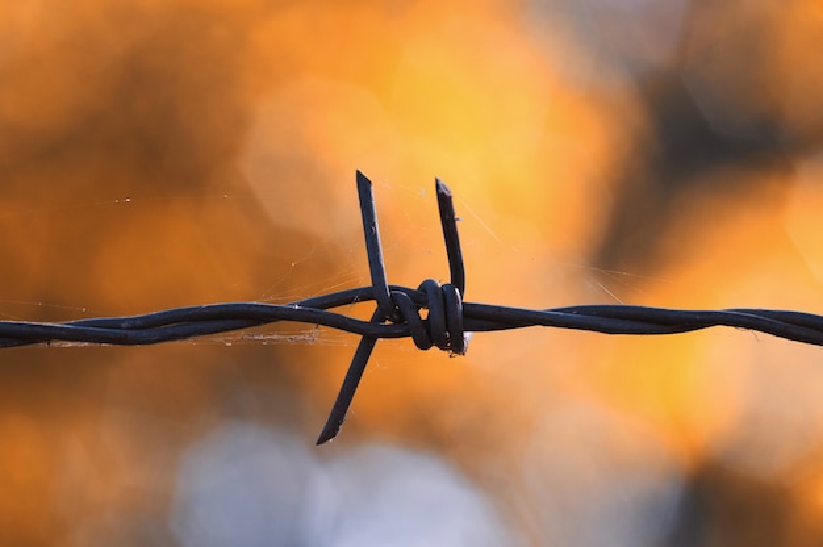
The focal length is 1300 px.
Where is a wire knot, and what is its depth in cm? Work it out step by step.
Position in the image: (437, 317)
Endpoints: (401, 291), (464, 353)
Size in the image = √((464 - 401)² + (353 - 291)²) = 88 px
Real size ≈ 1.2 cm
Distance from the camera = focal length × real size / size in the image = 1300 × 1.2 / 88 = 17.7 cm
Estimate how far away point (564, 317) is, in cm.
18.0
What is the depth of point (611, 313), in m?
0.180
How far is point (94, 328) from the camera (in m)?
0.184
